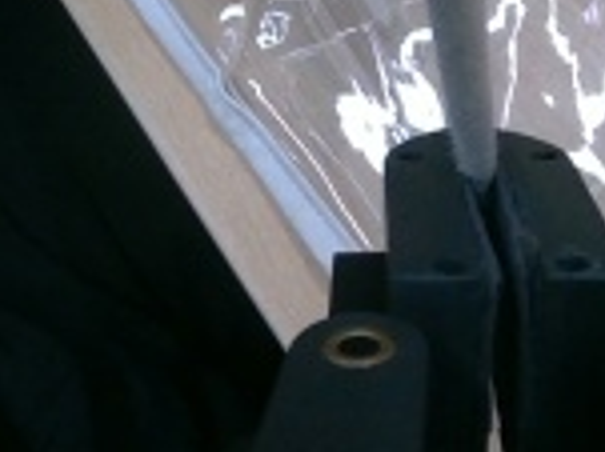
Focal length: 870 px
The camera sees the point at 314,70 at a depth of 0.242 metres.
Comparing how far the point at 414,210 and the point at 90,126 are from the camera, the nearer is the point at 414,210.
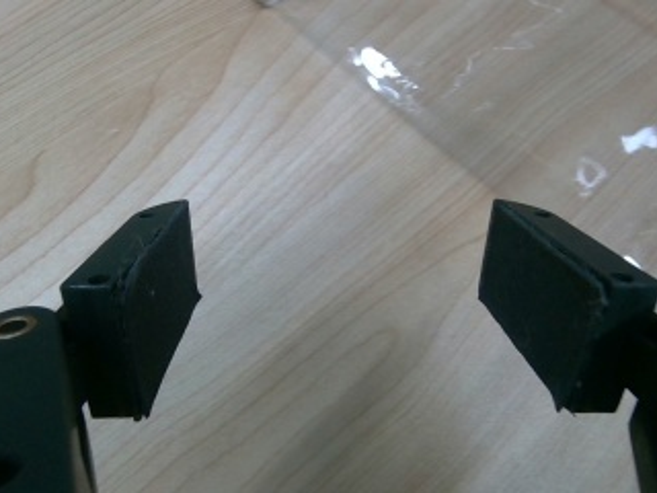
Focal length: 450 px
The camera sees the point at 265,461 at a depth of 0.122 metres.
Comparing how far the point at 382,415 and the point at 187,298 are from the camera, the nearer is the point at 187,298.
